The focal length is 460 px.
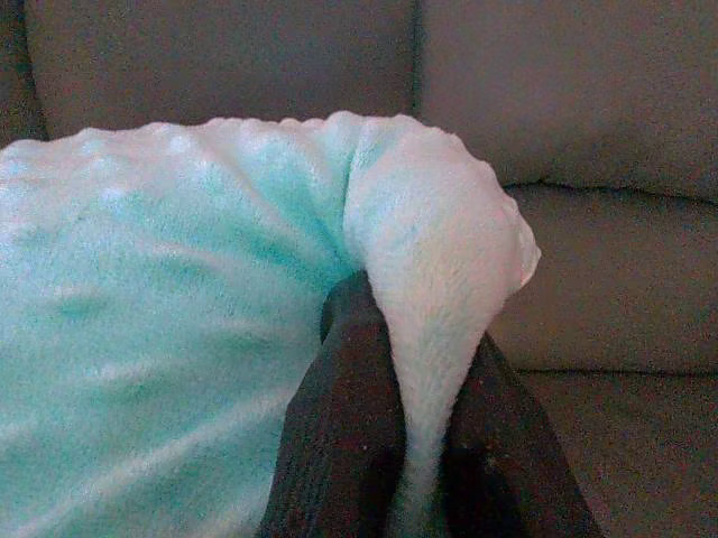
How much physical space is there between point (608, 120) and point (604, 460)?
39.4 cm

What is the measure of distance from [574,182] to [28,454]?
2.088 feet

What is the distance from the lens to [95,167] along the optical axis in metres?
0.112

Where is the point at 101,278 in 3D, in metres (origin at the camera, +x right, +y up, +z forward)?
(-0.050, -0.003, 0.088)

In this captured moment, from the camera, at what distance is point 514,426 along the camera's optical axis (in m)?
0.061

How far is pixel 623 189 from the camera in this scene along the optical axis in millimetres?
597

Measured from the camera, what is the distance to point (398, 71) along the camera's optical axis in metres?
0.547

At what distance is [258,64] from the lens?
1.739 feet

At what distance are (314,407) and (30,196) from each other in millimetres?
86

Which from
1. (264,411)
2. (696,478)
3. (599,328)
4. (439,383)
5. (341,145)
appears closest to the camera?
(439,383)

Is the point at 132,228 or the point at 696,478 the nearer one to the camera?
the point at 132,228

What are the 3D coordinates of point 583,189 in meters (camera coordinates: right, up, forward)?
(0.305, 0.099, 0.600)

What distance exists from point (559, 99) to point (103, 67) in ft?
1.800

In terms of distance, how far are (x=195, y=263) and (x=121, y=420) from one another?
33 mm

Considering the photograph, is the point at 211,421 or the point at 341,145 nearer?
the point at 211,421

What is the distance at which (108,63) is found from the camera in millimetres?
532

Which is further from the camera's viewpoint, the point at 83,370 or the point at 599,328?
the point at 599,328

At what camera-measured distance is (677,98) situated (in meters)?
0.529

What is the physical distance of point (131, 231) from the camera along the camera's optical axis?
0.311 feet

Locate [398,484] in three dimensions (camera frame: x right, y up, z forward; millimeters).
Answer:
(6, -31, 63)

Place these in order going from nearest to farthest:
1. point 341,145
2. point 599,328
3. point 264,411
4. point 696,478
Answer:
point 264,411 → point 341,145 → point 696,478 → point 599,328

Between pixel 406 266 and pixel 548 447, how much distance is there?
0.032 metres

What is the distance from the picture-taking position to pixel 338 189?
0.108 metres
